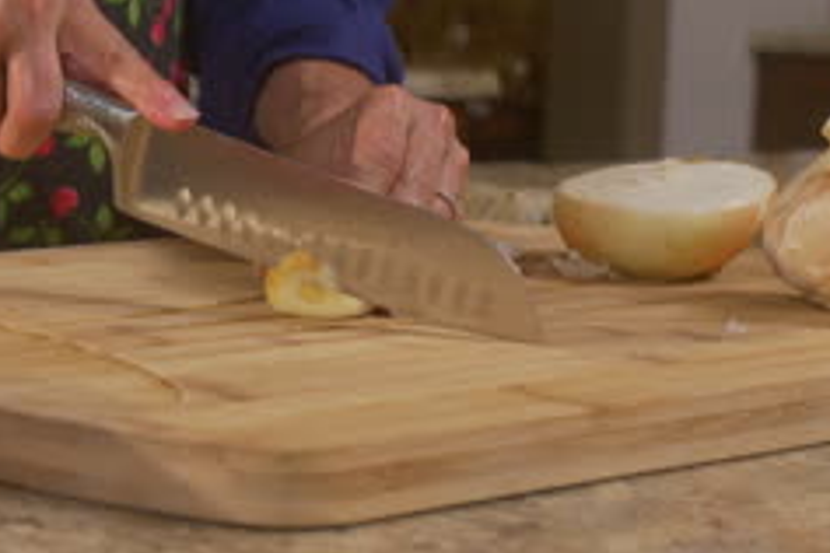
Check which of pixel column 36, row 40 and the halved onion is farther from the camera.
halved onion

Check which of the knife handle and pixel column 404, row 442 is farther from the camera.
knife handle

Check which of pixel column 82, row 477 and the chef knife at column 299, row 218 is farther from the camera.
chef knife at column 299, row 218

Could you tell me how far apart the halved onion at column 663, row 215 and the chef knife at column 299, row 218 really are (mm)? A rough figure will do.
170

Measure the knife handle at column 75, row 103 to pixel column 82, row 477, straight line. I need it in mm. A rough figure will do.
205

